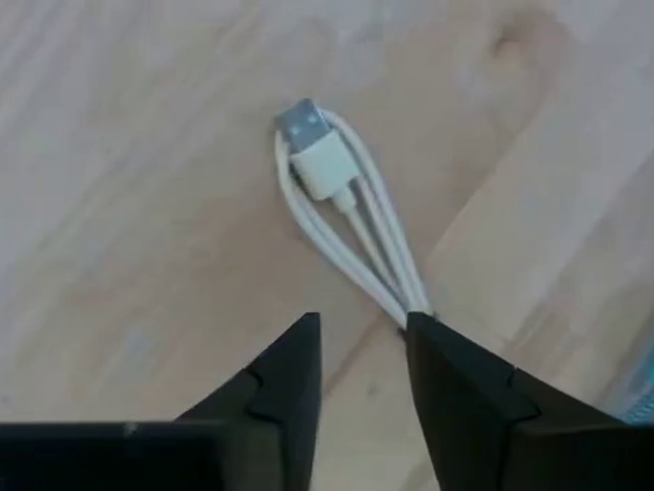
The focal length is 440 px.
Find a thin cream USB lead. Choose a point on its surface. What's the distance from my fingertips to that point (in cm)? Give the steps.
Where the fingertips would meet: pixel (362, 327), depth ~ 11.0 cm
Thin cream USB lead: pixel (322, 149), depth ~ 13.2 cm
Ahead = object depth - fingertip depth = 13.2 - 11.0 = 2.2 cm
Right of the fingertips ~ -1.0 cm
Down from the fingertips ~ -4.9 cm
Straight-line distance = sqrt(ahead**2 + right**2 + down**2) = sqrt(2.2**2 + (-1.0)**2 + (-4.9)**2) = 5.5 cm
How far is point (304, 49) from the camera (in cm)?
13.6
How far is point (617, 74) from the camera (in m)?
0.161
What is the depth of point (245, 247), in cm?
13.8
